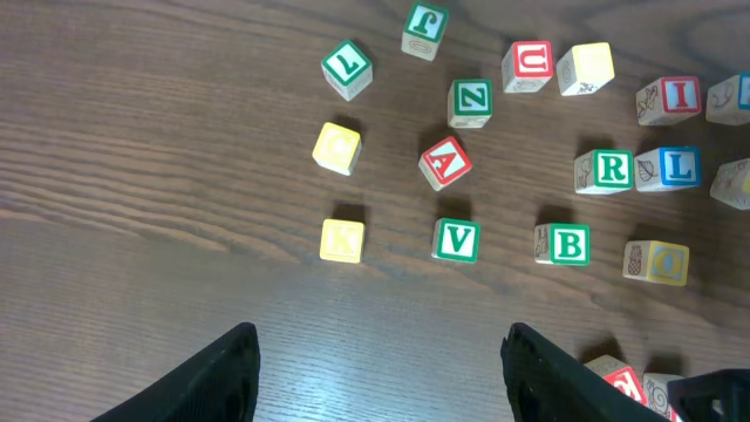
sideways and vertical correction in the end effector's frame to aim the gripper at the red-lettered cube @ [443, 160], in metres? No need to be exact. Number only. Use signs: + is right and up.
(0.05, -0.02)
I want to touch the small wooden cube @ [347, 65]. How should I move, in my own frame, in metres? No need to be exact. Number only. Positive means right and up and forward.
(-0.02, 0.04, 0.25)
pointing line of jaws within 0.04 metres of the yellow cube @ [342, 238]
No.
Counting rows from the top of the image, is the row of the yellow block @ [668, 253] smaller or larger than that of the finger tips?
Smaller.
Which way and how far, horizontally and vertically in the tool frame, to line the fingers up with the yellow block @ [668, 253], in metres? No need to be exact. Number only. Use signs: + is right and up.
(0.22, -0.08)
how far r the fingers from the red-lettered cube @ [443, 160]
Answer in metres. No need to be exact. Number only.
0.21
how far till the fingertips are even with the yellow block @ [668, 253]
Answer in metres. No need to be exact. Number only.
0.17
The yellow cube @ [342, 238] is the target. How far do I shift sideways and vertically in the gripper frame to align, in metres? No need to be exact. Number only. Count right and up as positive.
(-0.03, -0.07)
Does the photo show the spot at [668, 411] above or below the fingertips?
Below.
